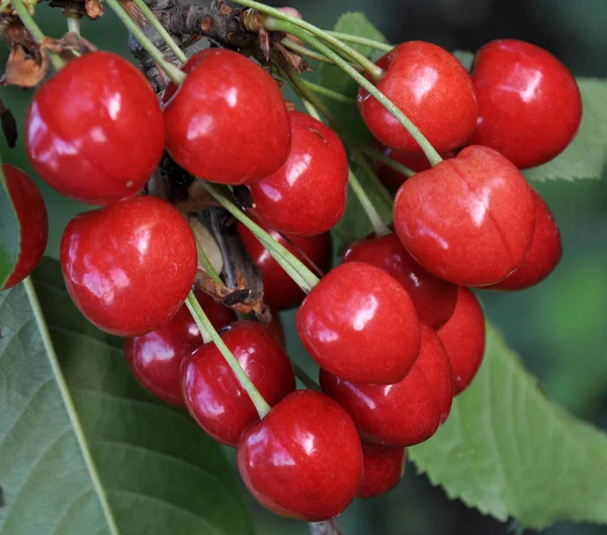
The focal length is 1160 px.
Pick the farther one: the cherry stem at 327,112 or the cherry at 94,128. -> cherry stem
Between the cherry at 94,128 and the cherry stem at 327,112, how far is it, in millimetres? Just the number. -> 66
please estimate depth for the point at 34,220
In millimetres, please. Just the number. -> 194
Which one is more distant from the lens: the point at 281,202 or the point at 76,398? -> point at 76,398
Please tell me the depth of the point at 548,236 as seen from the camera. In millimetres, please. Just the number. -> 226
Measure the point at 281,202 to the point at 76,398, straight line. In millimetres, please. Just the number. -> 74
